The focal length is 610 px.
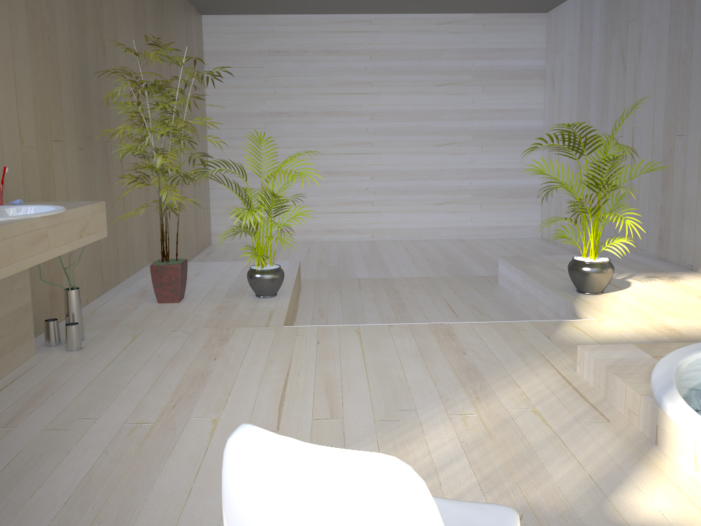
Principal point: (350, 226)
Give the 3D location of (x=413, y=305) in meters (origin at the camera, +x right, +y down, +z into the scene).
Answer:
(0.51, 0.64, 4.95)

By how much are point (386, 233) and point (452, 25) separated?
9.54 ft

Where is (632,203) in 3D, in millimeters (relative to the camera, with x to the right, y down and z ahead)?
(2730, -221, 5873)

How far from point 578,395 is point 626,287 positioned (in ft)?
7.02

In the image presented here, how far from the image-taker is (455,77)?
8140 mm

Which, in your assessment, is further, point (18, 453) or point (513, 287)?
point (513, 287)

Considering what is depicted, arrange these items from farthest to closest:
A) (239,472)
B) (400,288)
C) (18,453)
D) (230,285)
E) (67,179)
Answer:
(400,288) > (230,285) > (67,179) > (18,453) > (239,472)

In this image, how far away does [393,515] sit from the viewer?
691mm

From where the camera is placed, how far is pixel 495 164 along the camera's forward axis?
8.31 metres

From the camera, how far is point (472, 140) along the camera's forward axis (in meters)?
8.26

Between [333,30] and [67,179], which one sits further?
[333,30]

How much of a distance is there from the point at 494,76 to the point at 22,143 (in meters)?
6.35

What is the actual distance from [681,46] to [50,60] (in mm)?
4757

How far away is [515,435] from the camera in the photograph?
7.07 feet

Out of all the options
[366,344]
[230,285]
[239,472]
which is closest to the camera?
[239,472]

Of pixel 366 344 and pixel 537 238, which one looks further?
pixel 537 238

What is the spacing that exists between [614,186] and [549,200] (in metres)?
4.36

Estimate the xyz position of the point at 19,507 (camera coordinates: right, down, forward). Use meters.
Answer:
(-0.96, 0.81, 1.76)

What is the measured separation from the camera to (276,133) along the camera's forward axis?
8155 millimetres

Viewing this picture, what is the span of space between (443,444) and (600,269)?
2415 millimetres

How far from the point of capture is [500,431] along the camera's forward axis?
219 centimetres

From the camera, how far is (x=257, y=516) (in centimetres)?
79

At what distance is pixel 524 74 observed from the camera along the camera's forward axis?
26.8ft
